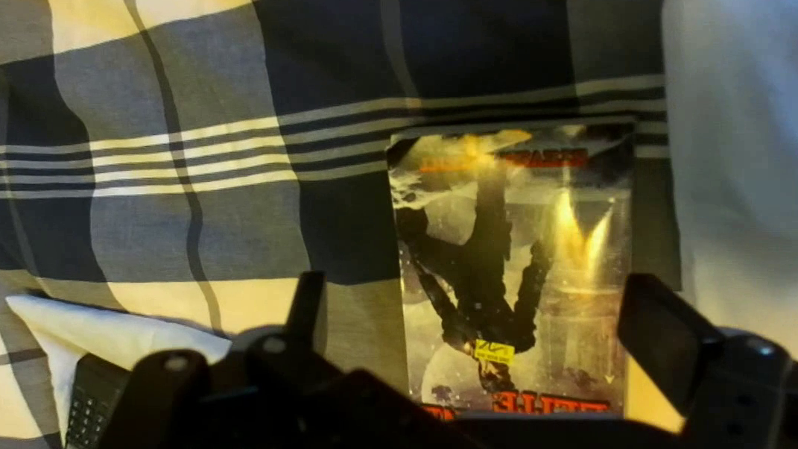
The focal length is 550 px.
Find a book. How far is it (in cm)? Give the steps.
Position in the image: (513, 190)
Edges: (400, 270), (630, 265)
Apparent size = √((630 - 400)² + (270 - 265)²) = 230 px
Physical size ≈ 10.5 cm
Depth = focal length · physical size / apparent size = 550 · 10.5 / 230 = 25.1 cm
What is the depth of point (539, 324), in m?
0.257
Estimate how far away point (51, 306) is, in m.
0.418
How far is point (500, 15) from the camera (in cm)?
24.4
